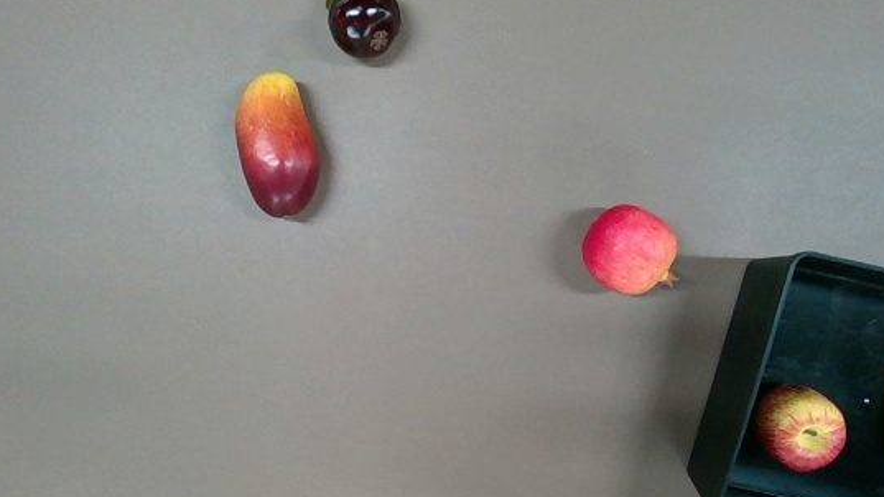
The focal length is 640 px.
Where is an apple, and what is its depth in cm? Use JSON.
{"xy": [799, 422], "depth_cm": 55.0}
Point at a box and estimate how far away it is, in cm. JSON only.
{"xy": [828, 323], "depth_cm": 60.3}
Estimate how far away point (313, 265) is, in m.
0.606
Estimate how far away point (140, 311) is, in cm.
61.8
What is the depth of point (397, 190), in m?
0.591
